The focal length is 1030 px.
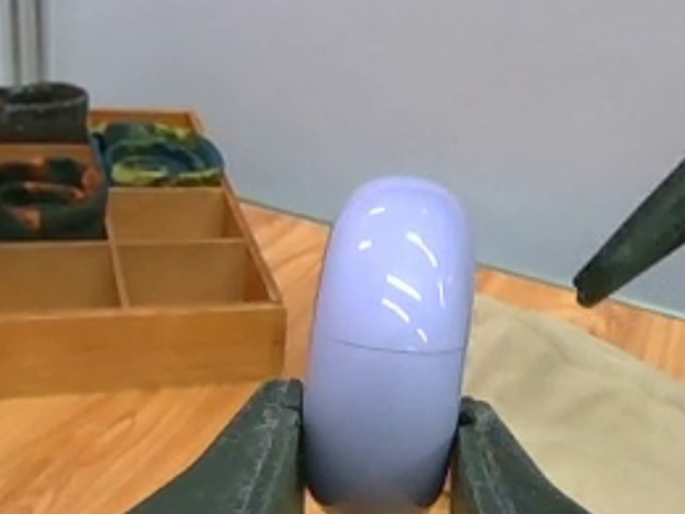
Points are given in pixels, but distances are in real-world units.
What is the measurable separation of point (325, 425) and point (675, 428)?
17.93 inches

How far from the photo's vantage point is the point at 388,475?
0.13m

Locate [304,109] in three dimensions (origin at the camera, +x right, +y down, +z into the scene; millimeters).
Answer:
(-32, -125, 886)

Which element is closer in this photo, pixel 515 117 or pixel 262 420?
pixel 262 420

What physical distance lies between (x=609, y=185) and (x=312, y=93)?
260 mm

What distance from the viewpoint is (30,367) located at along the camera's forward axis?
1.822 feet

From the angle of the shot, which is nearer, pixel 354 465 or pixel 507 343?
pixel 354 465

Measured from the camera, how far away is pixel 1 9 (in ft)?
3.08

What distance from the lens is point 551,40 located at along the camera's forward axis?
777mm

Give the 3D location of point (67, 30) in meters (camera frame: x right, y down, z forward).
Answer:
(-0.250, -0.206, 0.953)

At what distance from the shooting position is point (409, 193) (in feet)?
0.45

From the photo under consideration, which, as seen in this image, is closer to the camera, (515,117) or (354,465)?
(354,465)

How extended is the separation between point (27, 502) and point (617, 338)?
0.39 metres

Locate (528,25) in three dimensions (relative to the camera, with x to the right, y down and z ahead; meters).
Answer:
(0.141, -0.175, 0.780)

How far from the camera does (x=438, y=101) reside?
0.83 m

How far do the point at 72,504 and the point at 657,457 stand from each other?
288mm

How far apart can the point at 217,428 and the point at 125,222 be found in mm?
212

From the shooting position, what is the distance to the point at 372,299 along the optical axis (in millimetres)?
125

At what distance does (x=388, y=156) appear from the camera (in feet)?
2.85

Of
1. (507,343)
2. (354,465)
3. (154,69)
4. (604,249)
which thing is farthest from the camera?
(154,69)

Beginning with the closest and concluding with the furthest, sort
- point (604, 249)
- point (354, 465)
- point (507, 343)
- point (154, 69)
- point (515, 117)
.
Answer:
point (354, 465), point (604, 249), point (507, 343), point (515, 117), point (154, 69)

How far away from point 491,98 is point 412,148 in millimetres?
82

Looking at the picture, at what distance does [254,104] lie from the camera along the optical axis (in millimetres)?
903
